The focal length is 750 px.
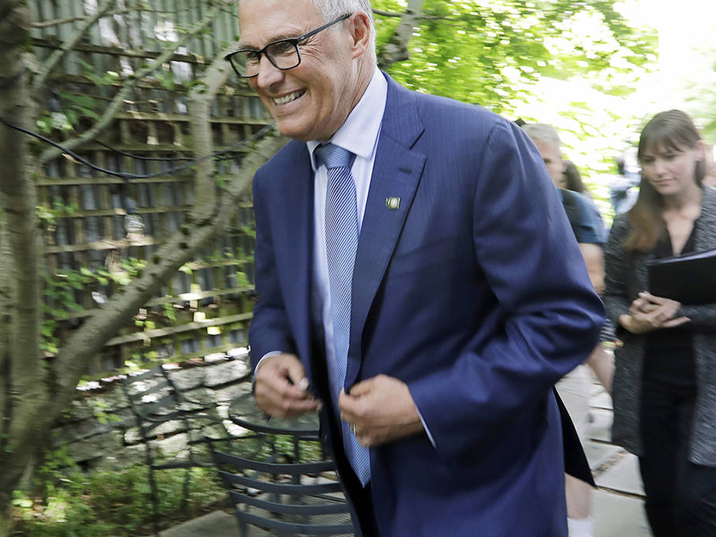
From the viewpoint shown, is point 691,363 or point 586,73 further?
point 586,73

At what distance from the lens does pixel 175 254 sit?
3.85 meters

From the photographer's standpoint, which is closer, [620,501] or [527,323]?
[527,323]

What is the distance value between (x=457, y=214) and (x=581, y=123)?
482 centimetres

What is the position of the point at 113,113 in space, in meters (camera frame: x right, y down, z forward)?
(-1.45, -0.93, 4.55)

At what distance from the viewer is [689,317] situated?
9.23 feet

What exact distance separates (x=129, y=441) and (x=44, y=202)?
5.95 ft

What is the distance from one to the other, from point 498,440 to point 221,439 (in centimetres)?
309

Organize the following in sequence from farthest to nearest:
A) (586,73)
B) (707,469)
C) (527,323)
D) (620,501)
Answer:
(586,73) > (620,501) > (707,469) > (527,323)

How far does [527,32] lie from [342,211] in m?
4.40

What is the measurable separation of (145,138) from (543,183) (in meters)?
5.01

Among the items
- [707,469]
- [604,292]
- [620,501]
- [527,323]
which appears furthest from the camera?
[620,501]

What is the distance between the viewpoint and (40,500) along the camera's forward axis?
4911 millimetres

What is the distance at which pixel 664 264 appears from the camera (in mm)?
2781

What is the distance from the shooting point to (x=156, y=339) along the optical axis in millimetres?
6081

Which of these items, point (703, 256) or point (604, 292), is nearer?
point (703, 256)

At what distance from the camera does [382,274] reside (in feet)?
4.94

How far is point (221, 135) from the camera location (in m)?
6.63

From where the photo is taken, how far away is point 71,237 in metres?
5.59

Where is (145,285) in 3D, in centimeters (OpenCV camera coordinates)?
(-105, 8, 379)

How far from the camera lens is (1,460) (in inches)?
135

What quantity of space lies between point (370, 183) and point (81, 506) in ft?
13.5

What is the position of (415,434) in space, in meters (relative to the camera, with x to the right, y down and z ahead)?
(0.12, 0.35, 1.57)
